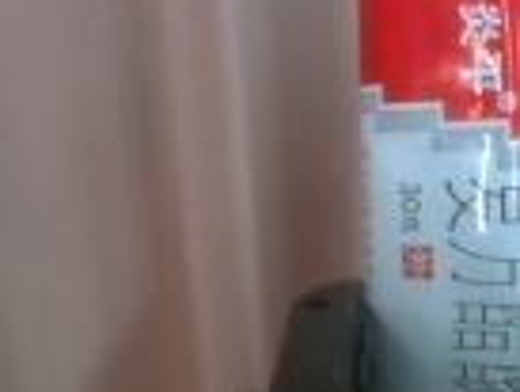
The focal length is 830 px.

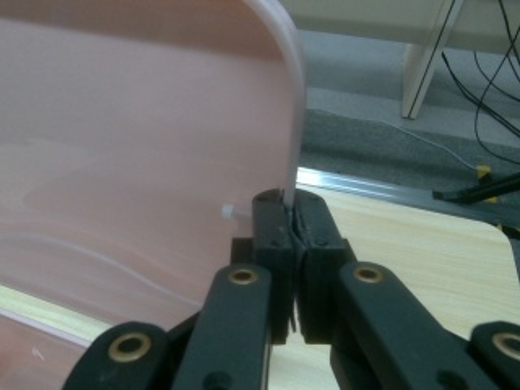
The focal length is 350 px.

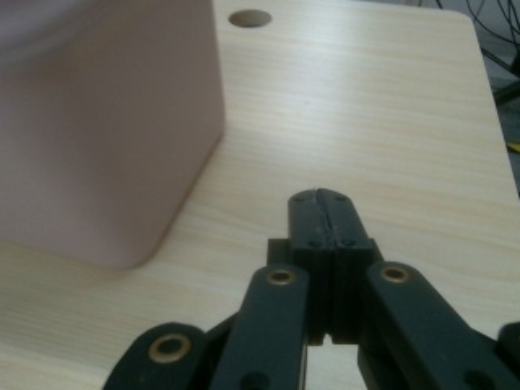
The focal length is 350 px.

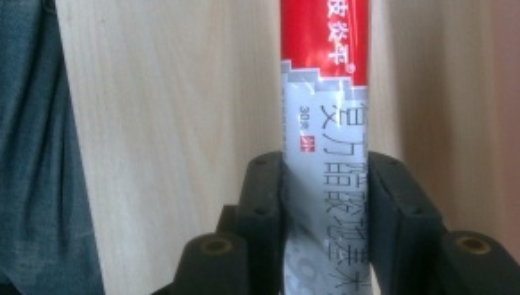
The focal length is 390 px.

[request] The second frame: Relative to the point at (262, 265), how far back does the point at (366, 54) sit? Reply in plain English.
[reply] From the camera, the point at (366, 54) is more distant than the point at (262, 265) by 74.0 inches.
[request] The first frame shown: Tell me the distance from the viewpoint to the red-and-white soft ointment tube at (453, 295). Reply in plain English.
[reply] The red-and-white soft ointment tube at (453, 295) has a depth from the camera of 2.9 inches.
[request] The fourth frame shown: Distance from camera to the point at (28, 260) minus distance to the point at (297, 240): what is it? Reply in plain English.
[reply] Behind the point at (297, 240), at a greater camera distance, sits the point at (28, 260), by 6.5 inches.
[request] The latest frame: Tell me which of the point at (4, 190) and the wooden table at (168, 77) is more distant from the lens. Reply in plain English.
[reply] Ranking the point at (4, 190) and the wooden table at (168, 77) by depth, the farther comes out as the point at (4, 190).
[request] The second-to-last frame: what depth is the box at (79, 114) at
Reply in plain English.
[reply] From the lens, the box at (79, 114) is about 5.2 inches away.
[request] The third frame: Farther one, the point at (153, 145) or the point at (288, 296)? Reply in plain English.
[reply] Measured from the camera, the farther of the point at (153, 145) and the point at (288, 296) is the point at (153, 145).
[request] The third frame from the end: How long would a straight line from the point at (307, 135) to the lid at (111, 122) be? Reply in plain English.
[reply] The 3D distance between the point at (307, 135) and the lid at (111, 122) comes to 52.5 inches.
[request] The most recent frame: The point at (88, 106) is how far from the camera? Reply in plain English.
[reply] The depth at the point at (88, 106) is 7.3 inches.
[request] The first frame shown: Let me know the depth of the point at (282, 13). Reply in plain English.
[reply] The point at (282, 13) lies at roughly 7.0 inches from the camera.
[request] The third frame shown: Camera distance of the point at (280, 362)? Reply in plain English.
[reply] Seen from the camera, the point at (280, 362) lies at a depth of 1.9 inches.
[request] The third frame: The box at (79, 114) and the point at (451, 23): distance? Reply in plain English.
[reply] The distance of the box at (79, 114) from the point at (451, 23) is about 16.4 inches.
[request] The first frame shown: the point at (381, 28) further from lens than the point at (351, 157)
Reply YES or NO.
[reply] NO.
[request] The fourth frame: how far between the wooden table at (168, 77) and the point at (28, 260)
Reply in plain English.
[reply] The actual distance between the wooden table at (168, 77) and the point at (28, 260) is close to 6.5 inches.
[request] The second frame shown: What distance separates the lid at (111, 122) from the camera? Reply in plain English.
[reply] The distance from the camera to the lid at (111, 122) is 6.7 inches.
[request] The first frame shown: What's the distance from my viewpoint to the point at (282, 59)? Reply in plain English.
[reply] In camera coordinates, the point at (282, 59) has a depth of 7.1 inches.
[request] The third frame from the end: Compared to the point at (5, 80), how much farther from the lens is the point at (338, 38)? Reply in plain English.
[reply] Subtracting the depth of the point at (5, 80) from that of the point at (338, 38) gives 75.5 inches.
